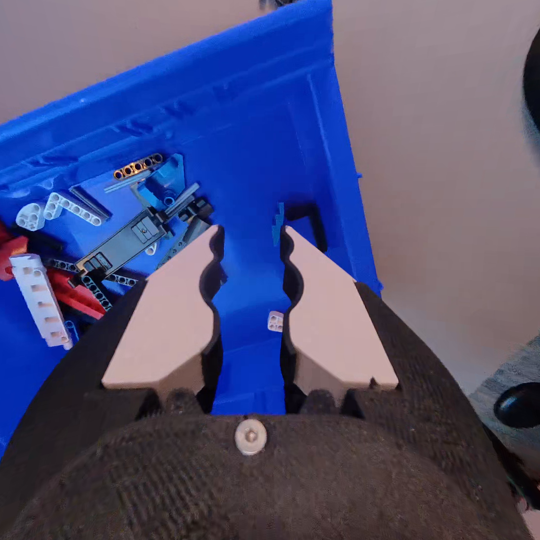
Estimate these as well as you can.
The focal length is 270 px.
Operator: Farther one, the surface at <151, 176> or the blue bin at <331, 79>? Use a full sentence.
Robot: Comparing how far the surface at <151, 176> and the blue bin at <331, 79> are from the camera, the farther is the surface at <151, 176>.
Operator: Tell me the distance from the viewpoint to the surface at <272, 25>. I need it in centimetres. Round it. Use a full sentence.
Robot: The camera is separated from the surface at <272, 25> by 8 centimetres.
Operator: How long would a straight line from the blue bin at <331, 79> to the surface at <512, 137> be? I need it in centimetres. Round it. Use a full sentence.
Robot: The straight-line distance between the blue bin at <331, 79> and the surface at <512, 137> is 15 centimetres.
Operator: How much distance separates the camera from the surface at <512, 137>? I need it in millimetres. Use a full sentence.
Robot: Looking through the camera, the surface at <512, 137> is about 195 millimetres away.
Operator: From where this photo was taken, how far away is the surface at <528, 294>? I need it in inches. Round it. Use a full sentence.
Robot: Seen from the camera, the surface at <528, 294> lies at a depth of 10 inches.
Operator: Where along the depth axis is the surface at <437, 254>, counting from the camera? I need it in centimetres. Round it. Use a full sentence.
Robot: In camera coordinates, the surface at <437, 254> has a depth of 23 centimetres.
